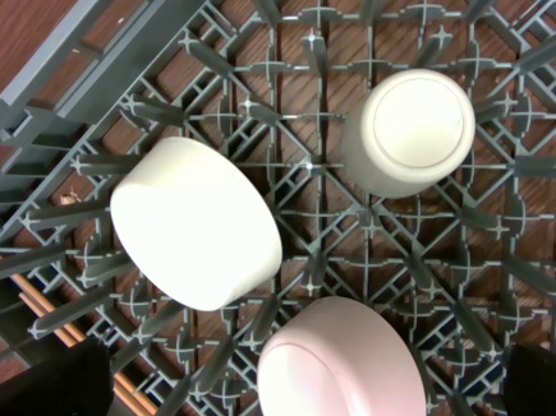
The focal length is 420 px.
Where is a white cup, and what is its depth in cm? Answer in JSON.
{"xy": [196, 226], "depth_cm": 23.3}
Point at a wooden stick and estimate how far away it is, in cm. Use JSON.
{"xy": [141, 405], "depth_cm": 35.1}
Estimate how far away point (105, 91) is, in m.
0.312
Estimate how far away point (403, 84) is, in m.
0.211
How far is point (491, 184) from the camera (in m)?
0.325
